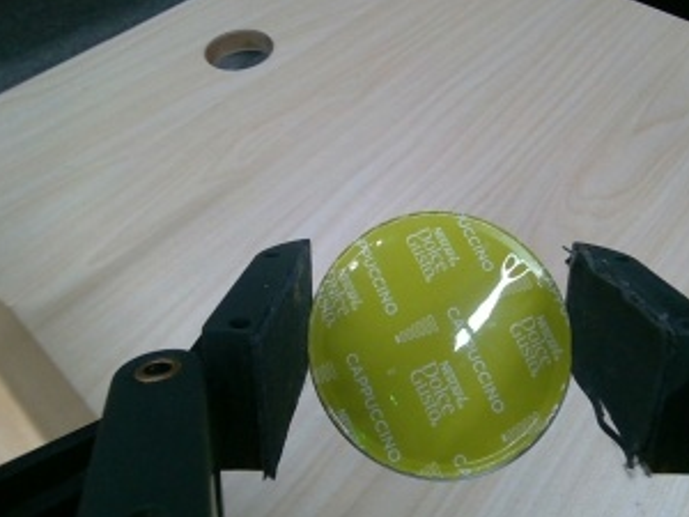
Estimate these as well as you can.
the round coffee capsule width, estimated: 4.9 centimeters.
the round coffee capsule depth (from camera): 9.3 centimeters.
